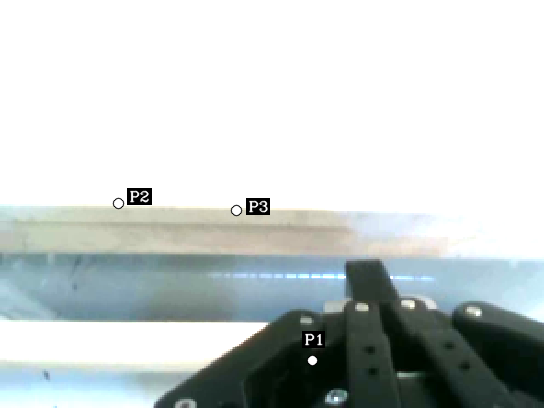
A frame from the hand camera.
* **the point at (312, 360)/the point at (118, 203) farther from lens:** The point at (118, 203)
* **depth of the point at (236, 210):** 0.20 metres
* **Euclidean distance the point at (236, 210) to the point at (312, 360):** 0.08 metres
